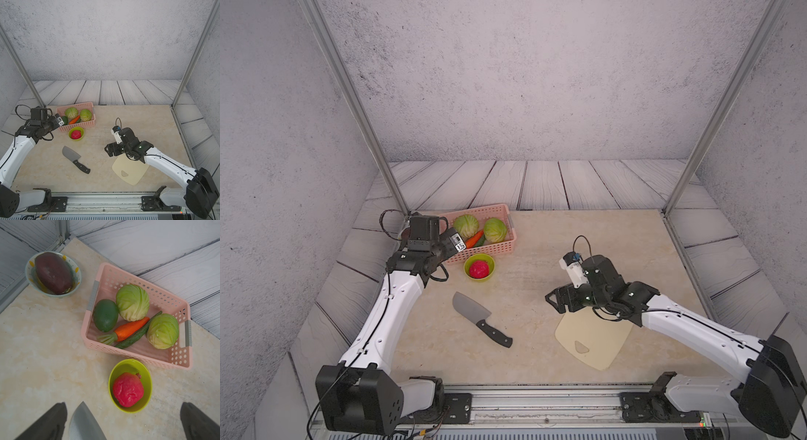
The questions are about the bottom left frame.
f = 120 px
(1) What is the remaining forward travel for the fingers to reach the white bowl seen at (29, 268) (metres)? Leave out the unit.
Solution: 0.251
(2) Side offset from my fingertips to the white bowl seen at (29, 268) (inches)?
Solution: left 8.0
